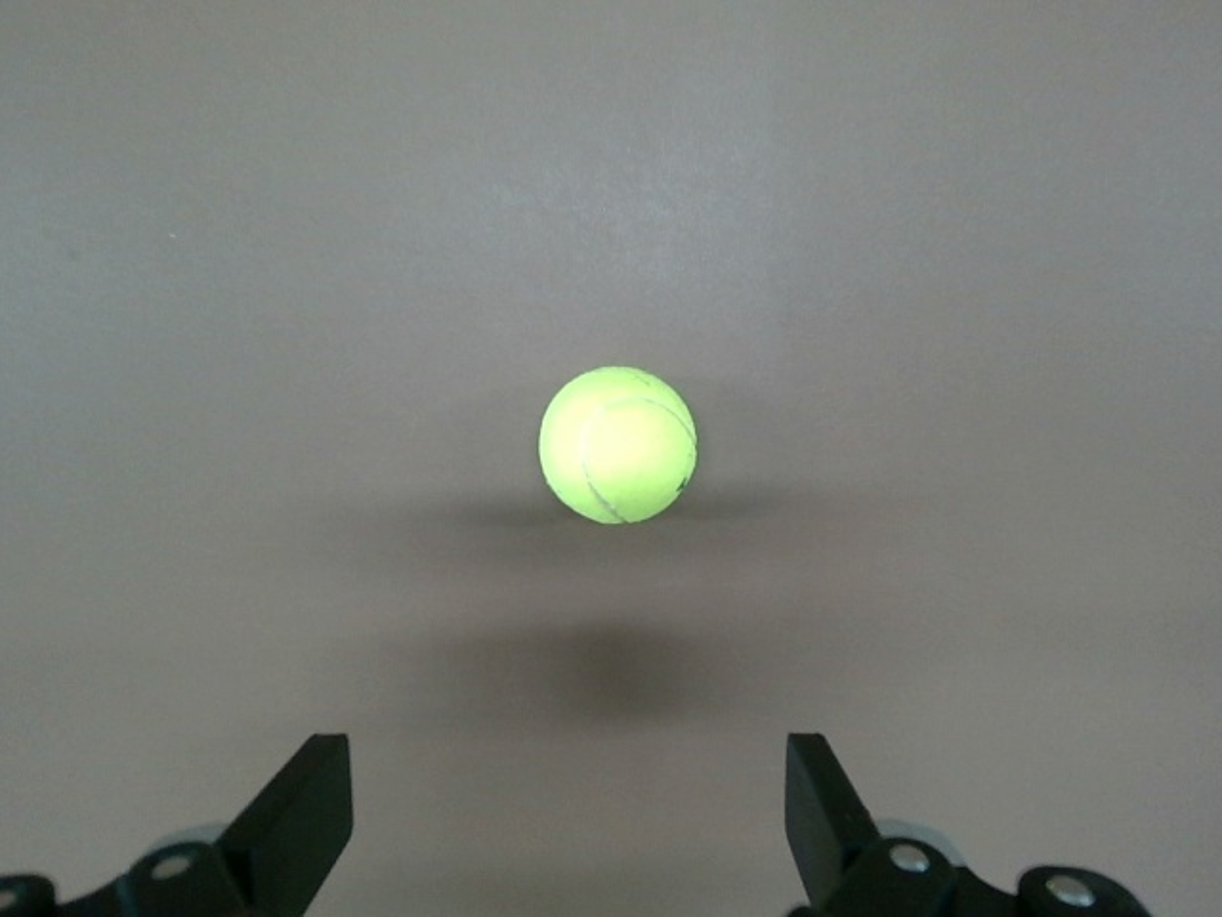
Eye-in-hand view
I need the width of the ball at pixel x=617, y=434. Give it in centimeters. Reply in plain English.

The estimated width of the ball at pixel x=617, y=434 is 6.5 centimeters.

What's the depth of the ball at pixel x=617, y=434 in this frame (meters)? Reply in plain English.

In camera coordinates, the ball at pixel x=617, y=434 has a depth of 0.294 meters.

